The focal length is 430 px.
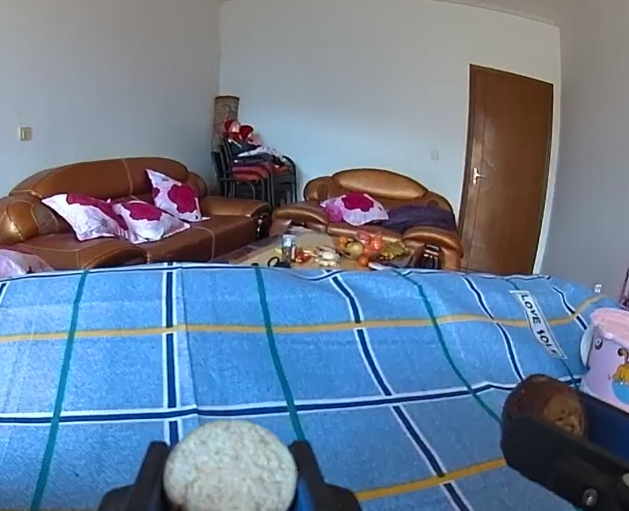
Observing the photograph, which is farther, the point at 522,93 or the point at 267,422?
the point at 522,93

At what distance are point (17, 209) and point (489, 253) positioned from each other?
4015mm

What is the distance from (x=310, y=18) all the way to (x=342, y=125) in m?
1.256

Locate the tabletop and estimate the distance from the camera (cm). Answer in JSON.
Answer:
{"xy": [241, 359], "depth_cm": 29.4}

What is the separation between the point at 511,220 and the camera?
3993 mm

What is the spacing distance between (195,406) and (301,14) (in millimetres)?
4657

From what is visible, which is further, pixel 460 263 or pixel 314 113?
pixel 314 113

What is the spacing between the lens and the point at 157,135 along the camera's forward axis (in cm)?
345.8

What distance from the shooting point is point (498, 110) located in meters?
3.812

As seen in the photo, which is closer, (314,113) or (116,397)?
(116,397)

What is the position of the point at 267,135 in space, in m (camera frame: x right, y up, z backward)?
(-0.448, 1.283, -4.375)

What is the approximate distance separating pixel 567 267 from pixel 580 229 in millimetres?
394

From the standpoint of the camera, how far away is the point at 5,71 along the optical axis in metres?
1.906

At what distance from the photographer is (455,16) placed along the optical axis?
3.704 metres

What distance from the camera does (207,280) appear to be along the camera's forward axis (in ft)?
1.169

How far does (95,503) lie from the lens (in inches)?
6.46

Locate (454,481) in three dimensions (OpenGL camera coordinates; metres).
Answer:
(0.091, -0.129, -0.220)

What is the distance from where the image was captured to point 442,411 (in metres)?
0.289
